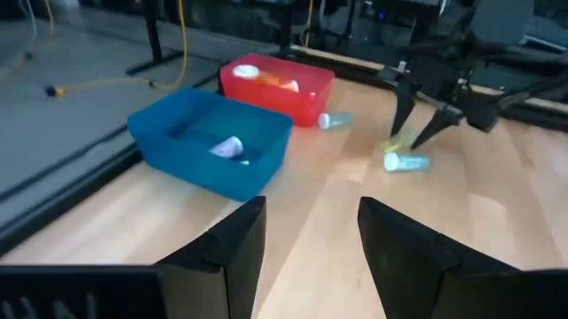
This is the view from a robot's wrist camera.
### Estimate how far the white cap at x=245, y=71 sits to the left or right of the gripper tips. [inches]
3.3 inches to the left, more or less.

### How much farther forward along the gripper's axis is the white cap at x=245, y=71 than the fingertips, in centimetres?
Approximately 43.5 centimetres.

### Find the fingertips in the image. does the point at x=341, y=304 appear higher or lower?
In the image, the point at x=341, y=304 appears lower than the fingertips.

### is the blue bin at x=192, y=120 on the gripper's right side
No.

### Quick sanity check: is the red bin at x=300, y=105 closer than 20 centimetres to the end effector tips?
No.

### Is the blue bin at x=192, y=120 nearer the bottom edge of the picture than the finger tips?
No.

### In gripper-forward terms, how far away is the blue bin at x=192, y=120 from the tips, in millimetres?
That'd be 360 millimetres.

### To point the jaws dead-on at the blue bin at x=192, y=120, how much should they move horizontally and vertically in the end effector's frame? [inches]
Shift 6.4 inches to the left and 1.5 inches down.

